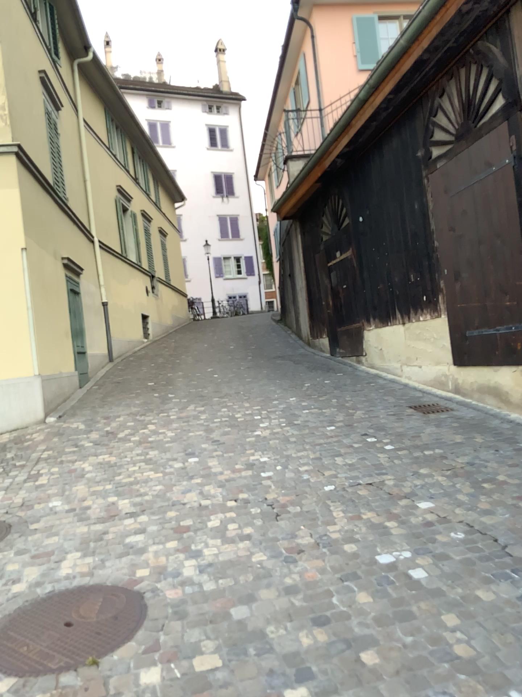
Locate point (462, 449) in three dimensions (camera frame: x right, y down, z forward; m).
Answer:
(1.70, 0.87, 4.92)

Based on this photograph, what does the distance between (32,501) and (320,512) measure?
2.36 metres

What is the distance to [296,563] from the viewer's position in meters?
3.15

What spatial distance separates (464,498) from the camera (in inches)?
151

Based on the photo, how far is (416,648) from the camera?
2361 millimetres

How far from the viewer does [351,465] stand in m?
4.78

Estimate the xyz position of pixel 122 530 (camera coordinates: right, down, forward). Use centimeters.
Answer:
(-92, 122, 382)

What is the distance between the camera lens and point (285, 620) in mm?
2621

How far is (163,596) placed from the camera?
9.61 feet

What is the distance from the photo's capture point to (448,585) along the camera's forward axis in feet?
9.22

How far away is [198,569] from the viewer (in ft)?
10.4

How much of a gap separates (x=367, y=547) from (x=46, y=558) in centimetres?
192

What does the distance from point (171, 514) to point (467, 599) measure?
2083mm

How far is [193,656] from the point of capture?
2414 mm

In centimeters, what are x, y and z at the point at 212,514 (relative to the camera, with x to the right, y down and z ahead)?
(-34, 115, 396)
